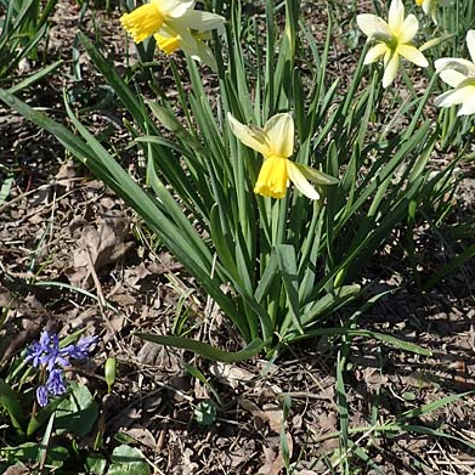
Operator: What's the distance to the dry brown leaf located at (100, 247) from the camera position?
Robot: It's 80.4 cm away.
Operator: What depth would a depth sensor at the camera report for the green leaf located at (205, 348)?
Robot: Its depth is about 64.7 cm.
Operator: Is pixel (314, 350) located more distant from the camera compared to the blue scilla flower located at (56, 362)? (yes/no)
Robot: yes
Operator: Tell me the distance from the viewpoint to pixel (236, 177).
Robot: Pixel (236, 177) sits about 70.0 cm away.
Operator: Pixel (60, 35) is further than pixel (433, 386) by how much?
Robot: Roughly 36.3 cm.
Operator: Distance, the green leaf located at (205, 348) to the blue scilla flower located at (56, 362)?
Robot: Best guess: 11.2 cm.
